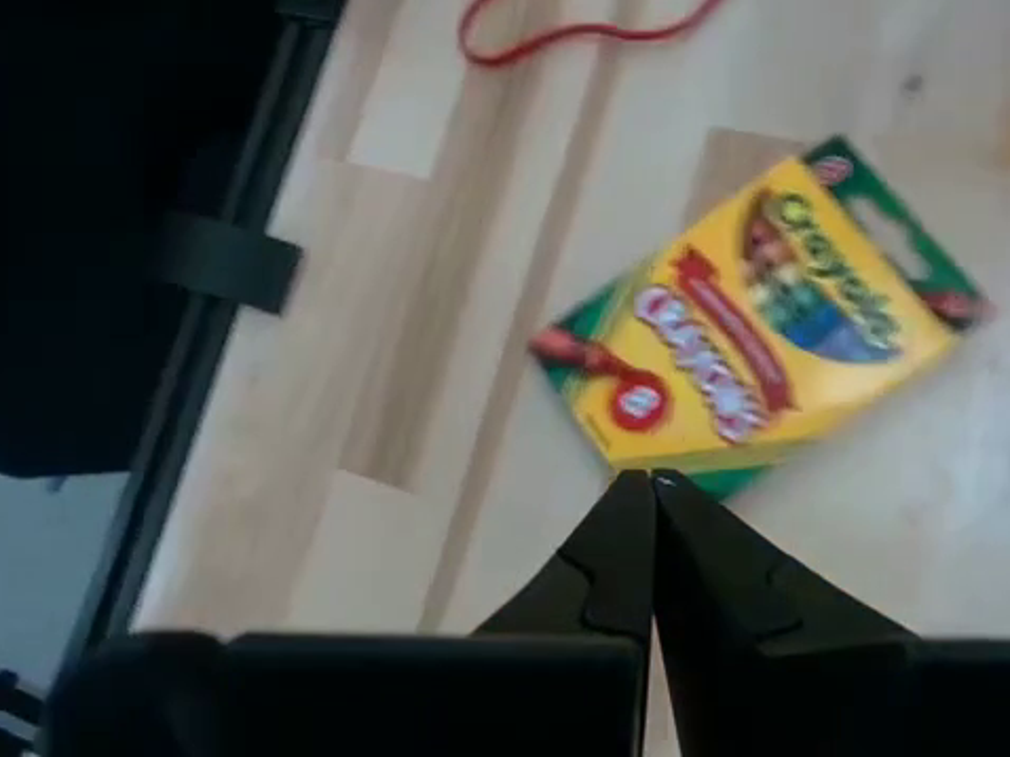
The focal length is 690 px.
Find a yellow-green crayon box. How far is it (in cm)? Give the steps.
Location: (774, 322)
Edge pixels: (599, 448), (914, 220)
Size in the image = sqrt((914 - 599)^2 + (448 - 220)^2) = 389 px
True size: about 11.5 cm
Depth = focal length * true size / size in the image = 690 * 11.5 / 389 = 20.4 cm
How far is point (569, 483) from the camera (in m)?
0.209
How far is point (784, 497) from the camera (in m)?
0.197
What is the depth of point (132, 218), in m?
0.255
